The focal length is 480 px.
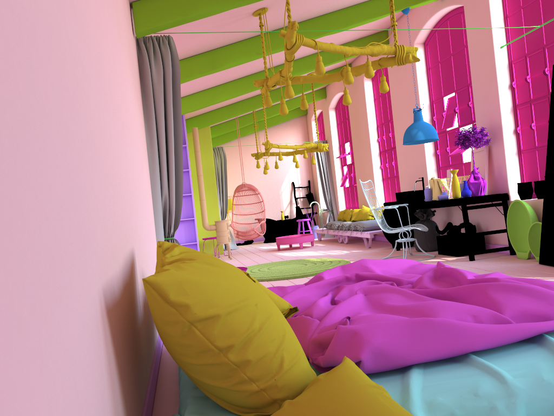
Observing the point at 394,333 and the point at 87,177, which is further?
the point at 394,333

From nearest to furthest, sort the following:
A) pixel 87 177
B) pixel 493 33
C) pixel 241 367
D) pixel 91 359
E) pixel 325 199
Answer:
pixel 91 359, pixel 87 177, pixel 241 367, pixel 493 33, pixel 325 199

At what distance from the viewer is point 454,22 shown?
7441 millimetres

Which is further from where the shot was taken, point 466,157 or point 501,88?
point 466,157

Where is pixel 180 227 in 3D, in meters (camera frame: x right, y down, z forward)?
(-1.89, 0.28, 9.39)

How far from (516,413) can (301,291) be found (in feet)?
4.57

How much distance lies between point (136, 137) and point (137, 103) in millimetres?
698

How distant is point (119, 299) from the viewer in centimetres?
176

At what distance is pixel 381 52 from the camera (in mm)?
4922

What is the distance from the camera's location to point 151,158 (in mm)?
4616

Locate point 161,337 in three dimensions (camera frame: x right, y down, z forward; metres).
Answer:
(-0.39, 0.42, 1.64)

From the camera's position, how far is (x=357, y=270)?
3332mm

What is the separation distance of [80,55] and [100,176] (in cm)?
39

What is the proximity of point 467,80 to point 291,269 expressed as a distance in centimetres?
390

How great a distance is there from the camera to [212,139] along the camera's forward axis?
1456 centimetres

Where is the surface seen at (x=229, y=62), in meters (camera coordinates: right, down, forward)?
(-0.65, -2.07, 6.56)

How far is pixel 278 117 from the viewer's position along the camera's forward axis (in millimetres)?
14964

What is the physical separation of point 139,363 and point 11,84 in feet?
5.37

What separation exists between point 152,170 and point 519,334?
139 inches

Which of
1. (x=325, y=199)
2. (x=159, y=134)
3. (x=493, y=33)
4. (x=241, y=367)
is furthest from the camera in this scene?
(x=325, y=199)

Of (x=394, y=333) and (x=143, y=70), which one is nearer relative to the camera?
(x=394, y=333)

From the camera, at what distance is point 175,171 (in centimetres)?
479

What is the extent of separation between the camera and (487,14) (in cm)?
636
